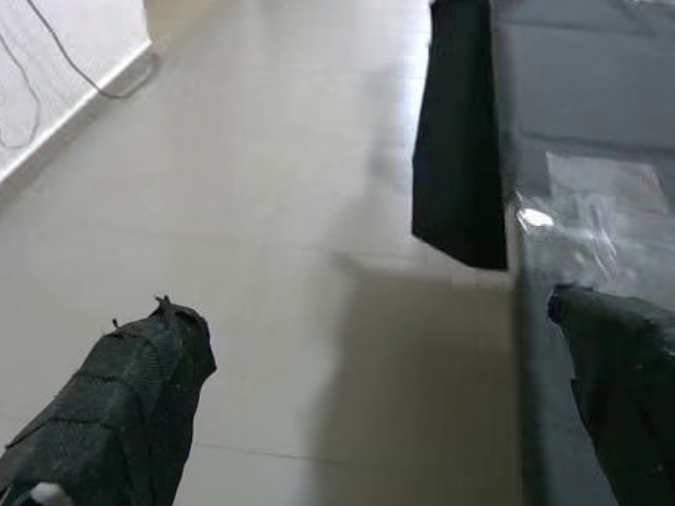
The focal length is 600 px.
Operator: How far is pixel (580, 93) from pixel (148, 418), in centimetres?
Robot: 38.6
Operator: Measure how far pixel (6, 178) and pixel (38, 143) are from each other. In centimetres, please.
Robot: 15.0
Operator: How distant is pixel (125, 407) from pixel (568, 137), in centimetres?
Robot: 32.8
